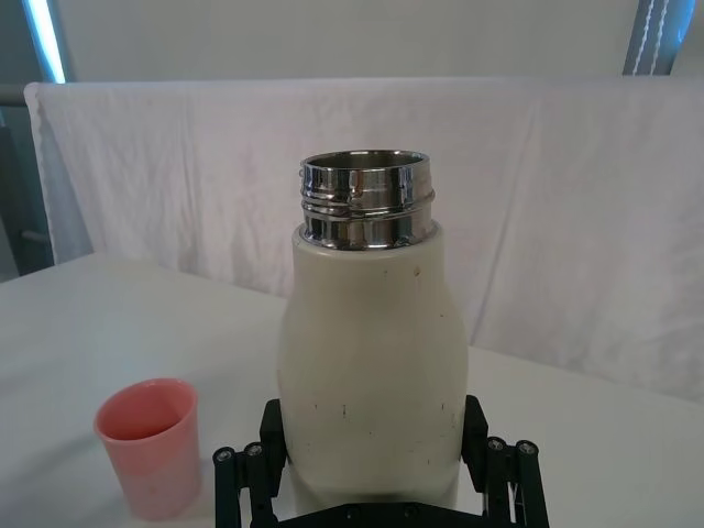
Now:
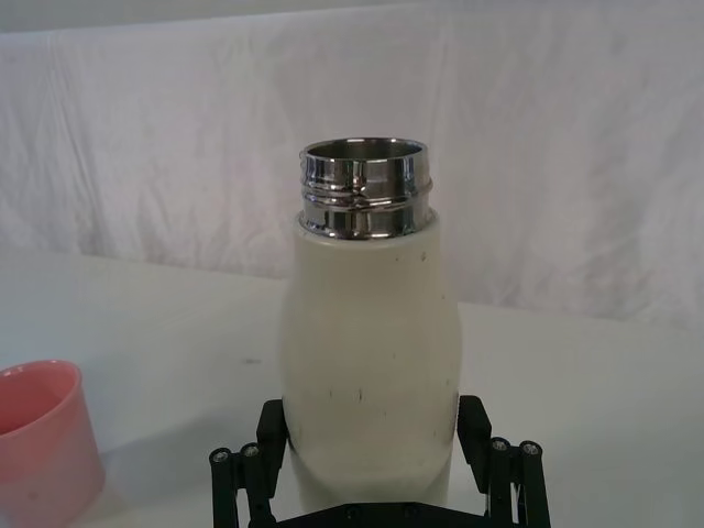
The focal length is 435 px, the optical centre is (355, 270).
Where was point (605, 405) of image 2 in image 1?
[667, 490]
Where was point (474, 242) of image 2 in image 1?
[544, 302]
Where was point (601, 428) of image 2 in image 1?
[660, 514]
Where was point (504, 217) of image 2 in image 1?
[577, 282]
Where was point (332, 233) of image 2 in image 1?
moved
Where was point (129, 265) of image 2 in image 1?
[221, 287]
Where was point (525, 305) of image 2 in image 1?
[592, 369]
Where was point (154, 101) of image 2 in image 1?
[260, 146]
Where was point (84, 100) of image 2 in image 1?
[200, 140]
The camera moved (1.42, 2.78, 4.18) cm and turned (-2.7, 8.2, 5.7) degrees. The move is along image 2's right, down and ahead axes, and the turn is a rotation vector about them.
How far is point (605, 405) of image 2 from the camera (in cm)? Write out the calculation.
Same point in image 1: (667, 490)
Lens distortion: small
Without the rotation = (667, 490) rotated by (2.7, -8.2, -5.7) degrees = (593, 422)
Parallax in y = 422 - 405 = 17 px
Pixels from centre = 422 - 270 = 152 px
Depth = (focal length * move down - pixels from centre * move ahead) / parallax = (435 * 2.78 - 152 * 4.18) / 17 = (1209.3 - 635.36) / 17 = 573.94 / 17 = 33.8 cm
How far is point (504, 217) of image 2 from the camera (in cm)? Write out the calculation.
Same point in image 1: (577, 282)
Lens distortion: small
Without the rotation = (577, 282) rotated by (2.7, -8.2, -5.7) degrees = (503, 244)
Parallax in y = 244 - 217 = 27 px
Pixels from centre = 244 - 270 = -26 px
Depth = (focal length * move down - pixels from centre * move ahead) / parallax = (435 * 2.78 - (-26) * 4.18) / 27 = (1209.3 - (-108.68)) / 27 = 1317.98 / 27 = 48.8 cm
